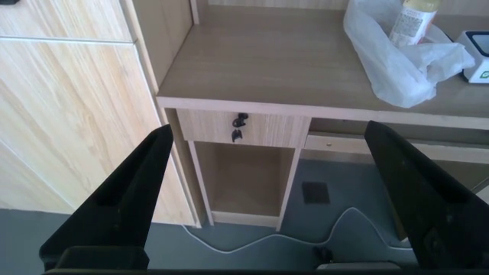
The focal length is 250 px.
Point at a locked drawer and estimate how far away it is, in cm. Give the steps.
Pixel: (211, 126)
Endpoints: (180, 125), (307, 132)
Span in pixels = √((307 − 180)² + (132 − 125)²) = 127 px
True span ≈ 28.9 cm
Depth = focal length × true span ÷ span in pixels = 250 × 28.9 ÷ 127 = 56.9 cm
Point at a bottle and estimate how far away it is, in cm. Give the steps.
Pixel: (416, 16)
Endpoints: (399, 15), (428, 27)
Span in pixels = √((428 − 399)² + (27 − 15)²) = 31 px
True span ≈ 6.2 cm
Depth = focal length × true span ÷ span in pixels = 250 × 6.2 ÷ 31 = 50.0 cm
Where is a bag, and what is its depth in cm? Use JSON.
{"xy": [406, 69], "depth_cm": 45.3}
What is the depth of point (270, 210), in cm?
97.4
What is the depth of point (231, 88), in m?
0.523
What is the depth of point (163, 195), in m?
0.815
